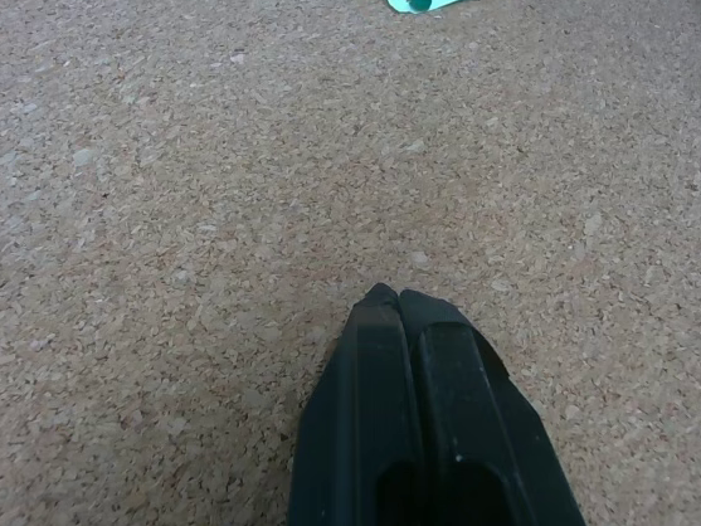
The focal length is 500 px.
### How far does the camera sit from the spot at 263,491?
The spot at 263,491 sits about 8.5 cm away.

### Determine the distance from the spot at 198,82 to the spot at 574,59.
Roughly 11.7 cm in a straight line.

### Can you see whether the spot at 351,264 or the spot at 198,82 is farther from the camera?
Probably the spot at 198,82.

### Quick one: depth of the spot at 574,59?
15.7 cm or so.

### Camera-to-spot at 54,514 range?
Around 8.1 cm.

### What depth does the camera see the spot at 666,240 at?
12.0 cm from the camera.

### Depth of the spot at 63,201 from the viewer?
Roughly 11.4 cm.

